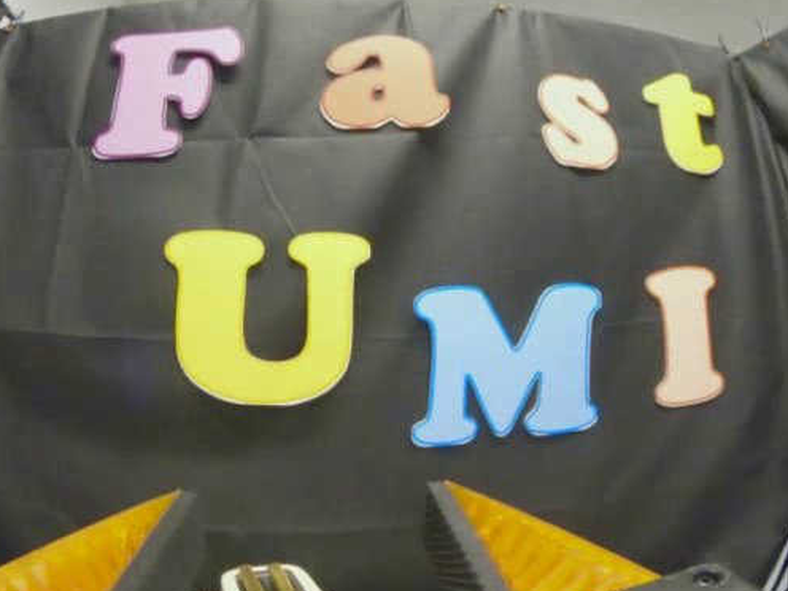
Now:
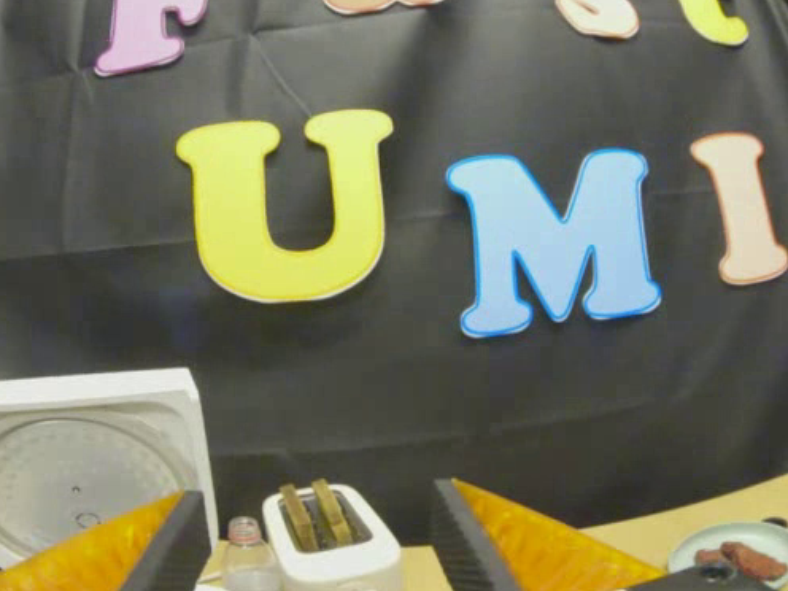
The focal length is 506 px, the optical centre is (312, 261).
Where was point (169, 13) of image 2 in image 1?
[171, 102]
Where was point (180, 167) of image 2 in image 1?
[166, 267]
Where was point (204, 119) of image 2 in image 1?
[193, 222]
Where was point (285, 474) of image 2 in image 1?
[242, 551]
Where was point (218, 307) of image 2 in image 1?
[191, 399]
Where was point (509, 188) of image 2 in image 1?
[470, 317]
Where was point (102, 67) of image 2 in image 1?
[100, 149]
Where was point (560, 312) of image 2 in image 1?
[502, 428]
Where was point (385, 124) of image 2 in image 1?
[363, 250]
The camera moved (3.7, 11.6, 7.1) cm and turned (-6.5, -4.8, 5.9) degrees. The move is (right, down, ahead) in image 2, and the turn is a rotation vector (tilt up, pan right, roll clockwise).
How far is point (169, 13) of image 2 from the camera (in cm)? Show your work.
Same point in image 1: (171, 102)
Lens distortion: too large to triangulate
Depth by eye: about 92.1 cm
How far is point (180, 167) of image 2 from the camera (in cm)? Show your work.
Same point in image 1: (166, 267)
Lens distortion: too large to triangulate
Depth by eye: about 86.4 cm
